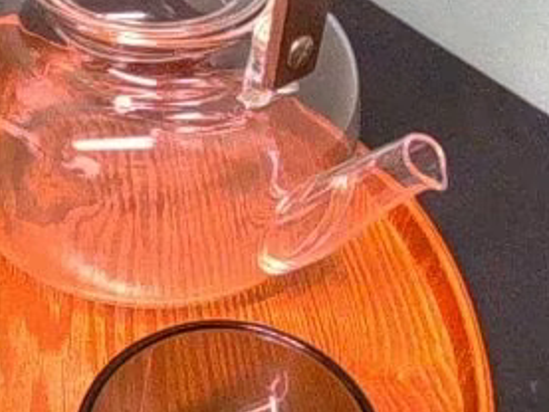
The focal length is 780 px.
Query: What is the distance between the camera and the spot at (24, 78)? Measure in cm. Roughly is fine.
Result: I'd estimate 23 centimetres.
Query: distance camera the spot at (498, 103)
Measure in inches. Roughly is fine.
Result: Somewhere near 15 inches.
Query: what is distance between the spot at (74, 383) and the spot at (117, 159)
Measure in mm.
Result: approx 71 millimetres
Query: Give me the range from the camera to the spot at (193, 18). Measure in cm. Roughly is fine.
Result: It's 23 centimetres away.
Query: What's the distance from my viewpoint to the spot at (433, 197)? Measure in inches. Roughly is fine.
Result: About 13 inches from the camera.
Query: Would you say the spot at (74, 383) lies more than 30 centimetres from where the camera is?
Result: no
